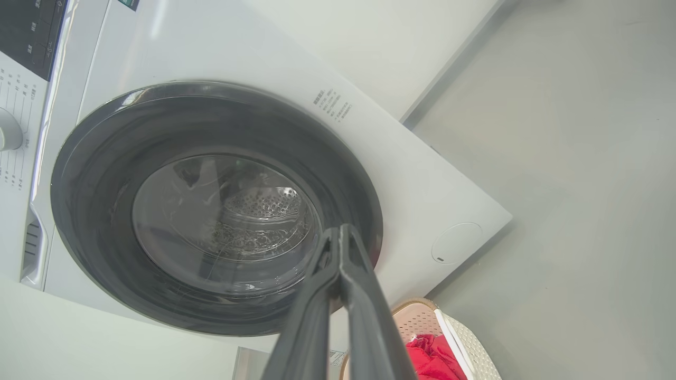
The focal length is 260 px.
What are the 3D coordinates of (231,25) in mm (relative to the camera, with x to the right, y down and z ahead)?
(-104, -182, 248)

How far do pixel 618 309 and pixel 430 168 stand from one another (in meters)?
0.325

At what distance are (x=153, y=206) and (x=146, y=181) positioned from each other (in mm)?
53

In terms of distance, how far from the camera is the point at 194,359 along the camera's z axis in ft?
3.582

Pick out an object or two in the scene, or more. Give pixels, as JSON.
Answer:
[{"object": "basket", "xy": [469, 342]}]

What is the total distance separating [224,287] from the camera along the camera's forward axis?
19.64 inches

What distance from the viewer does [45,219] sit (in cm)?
31.7

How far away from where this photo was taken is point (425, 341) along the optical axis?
51.6cm

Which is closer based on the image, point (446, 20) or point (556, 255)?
point (556, 255)

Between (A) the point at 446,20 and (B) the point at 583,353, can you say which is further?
(A) the point at 446,20

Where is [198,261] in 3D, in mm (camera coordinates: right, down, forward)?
(-257, 94, 476)

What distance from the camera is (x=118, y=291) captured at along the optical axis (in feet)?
1.270

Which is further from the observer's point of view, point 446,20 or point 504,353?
point 446,20

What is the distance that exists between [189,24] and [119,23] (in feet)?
0.205

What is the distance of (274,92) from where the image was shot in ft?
0.955

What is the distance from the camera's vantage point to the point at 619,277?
0.345 meters

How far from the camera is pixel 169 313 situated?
436mm

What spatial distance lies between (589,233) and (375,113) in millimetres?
394
